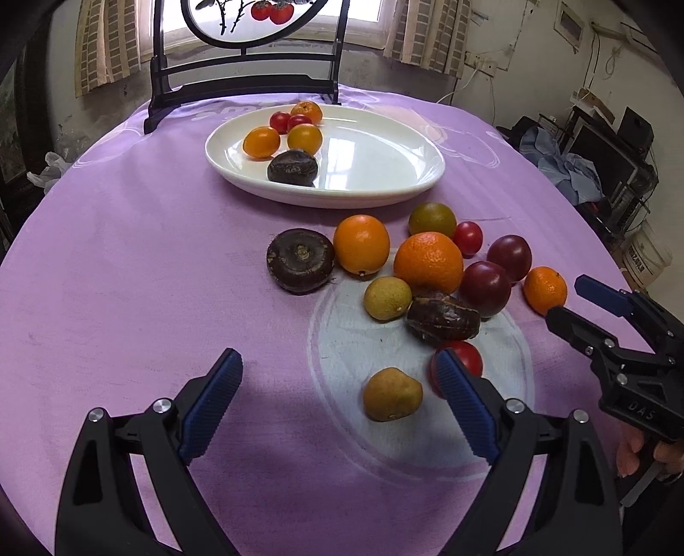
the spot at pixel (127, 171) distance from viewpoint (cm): 22
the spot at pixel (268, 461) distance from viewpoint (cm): 10
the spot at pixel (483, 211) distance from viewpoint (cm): 26
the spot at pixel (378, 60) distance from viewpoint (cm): 79
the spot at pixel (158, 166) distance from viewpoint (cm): 23
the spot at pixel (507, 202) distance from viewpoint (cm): 28
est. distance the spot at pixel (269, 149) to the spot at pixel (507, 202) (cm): 30
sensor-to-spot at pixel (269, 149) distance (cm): 23
